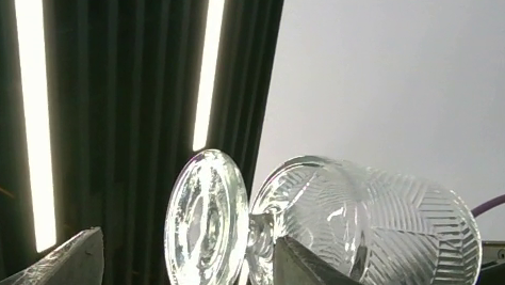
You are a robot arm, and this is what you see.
The lateral offset of the goblet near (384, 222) from the gripper fingertips is 7 centimeters right.
